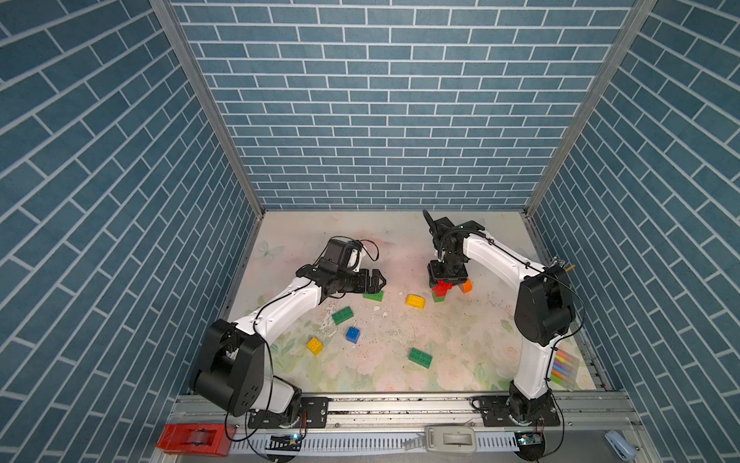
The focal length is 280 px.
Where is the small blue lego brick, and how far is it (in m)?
(353, 334), 0.856 m
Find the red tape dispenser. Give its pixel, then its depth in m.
(201, 440), 0.661 m
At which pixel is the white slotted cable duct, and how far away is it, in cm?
(359, 441), 71.6 cm
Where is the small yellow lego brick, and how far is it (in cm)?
(316, 347), 83.3 cm
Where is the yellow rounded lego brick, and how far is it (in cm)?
(412, 299), 95.0 cm
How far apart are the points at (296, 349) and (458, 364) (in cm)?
48.5
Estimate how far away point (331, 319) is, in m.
0.92
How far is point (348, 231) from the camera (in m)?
1.17
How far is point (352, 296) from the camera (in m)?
0.97
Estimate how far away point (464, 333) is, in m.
0.90
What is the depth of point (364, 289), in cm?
75.6
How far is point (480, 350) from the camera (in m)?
0.86
